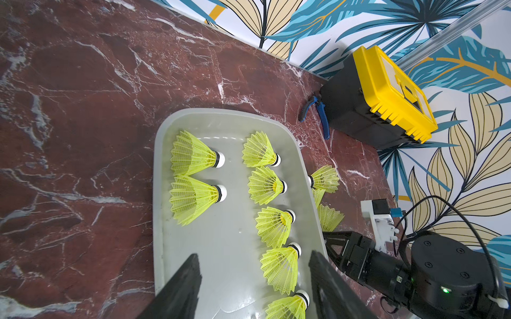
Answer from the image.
Question: Say whether the pinched shuttlecock at [279, 260] is less than 50 centimetres from the pincer tips. Return a boolean.
Answer: true

Question: In the direction the gripper is pointing, how far off is the shallow grey-beige plastic tray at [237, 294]?
Answer: 9.2 centimetres

Question: Do I correct left or right to get aligned with the shallow grey-beige plastic tray?
Answer: left

